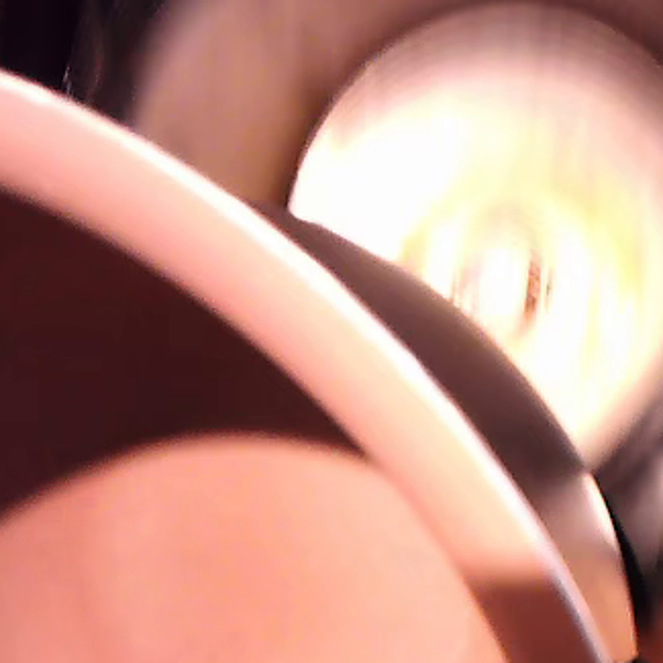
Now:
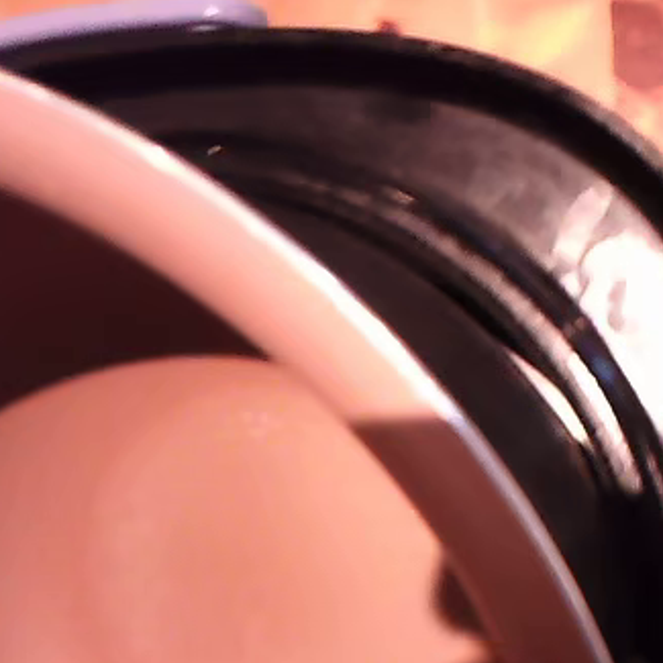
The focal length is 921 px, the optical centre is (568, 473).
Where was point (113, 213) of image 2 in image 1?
moved
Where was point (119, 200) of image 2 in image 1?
moved
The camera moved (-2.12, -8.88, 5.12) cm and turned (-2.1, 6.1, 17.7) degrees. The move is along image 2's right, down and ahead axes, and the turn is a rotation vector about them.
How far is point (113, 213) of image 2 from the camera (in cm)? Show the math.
In image 1: it moved, so can't triangulate
Depth by eye ≈ 8.1 cm
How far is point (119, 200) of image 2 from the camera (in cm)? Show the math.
In image 1: it moved, so can't triangulate
Depth by eye ≈ 8.1 cm
